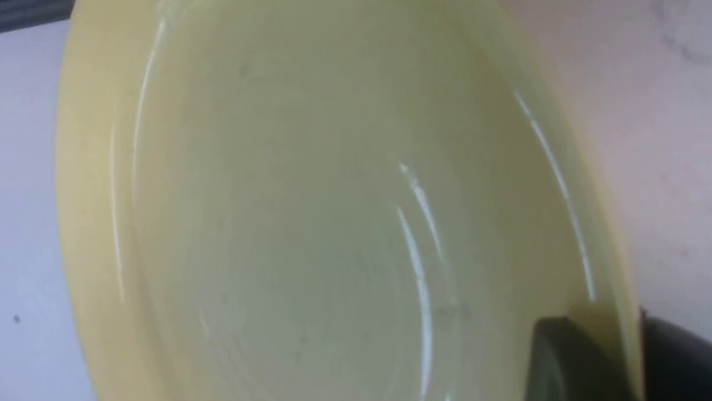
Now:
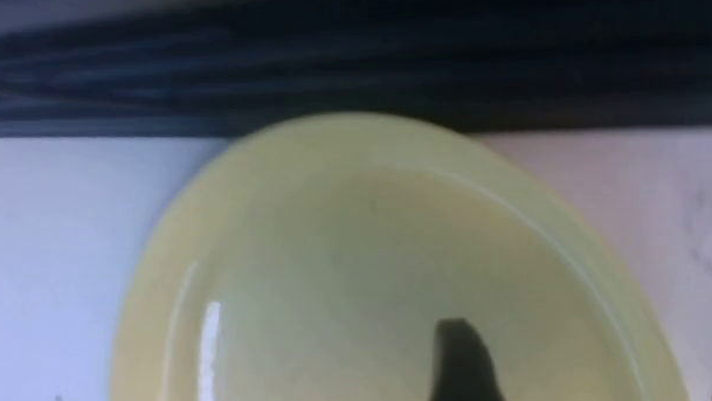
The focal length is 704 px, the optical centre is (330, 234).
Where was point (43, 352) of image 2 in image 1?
[1, 275]
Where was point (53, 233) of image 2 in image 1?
out of view
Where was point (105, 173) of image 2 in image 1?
[32, 72]
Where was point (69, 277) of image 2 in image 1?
[14, 192]
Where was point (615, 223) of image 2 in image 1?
[574, 28]
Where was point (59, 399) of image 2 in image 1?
[23, 322]
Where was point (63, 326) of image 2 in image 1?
[16, 245]
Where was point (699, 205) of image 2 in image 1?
out of view
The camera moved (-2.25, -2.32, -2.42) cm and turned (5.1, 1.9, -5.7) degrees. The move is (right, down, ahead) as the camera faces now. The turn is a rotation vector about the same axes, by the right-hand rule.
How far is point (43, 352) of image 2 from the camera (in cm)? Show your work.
Match in image 1: (1, 275)
Lens distortion: small
Corrected for the turn = (1, 275) rotated by (-5.1, -1.9, 5.7) degrees = (-36, 304)
Disparity in x = -36 - 43 = -79 px
Pixels from centre = -36 - 330 = -366 px
Depth = (focal length * move right - pixels from centre * move ahead) / disparity = (704 * (-2.25) - (-366) * (-2.42)) / (-79) = (-1584 - 885.72) / (-79) = -2469.72 / (-79) = 31.3 cm
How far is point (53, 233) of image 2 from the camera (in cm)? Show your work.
Match in image 1: out of view, so can't triangulate
Estimated depth ≈ 31.1 cm
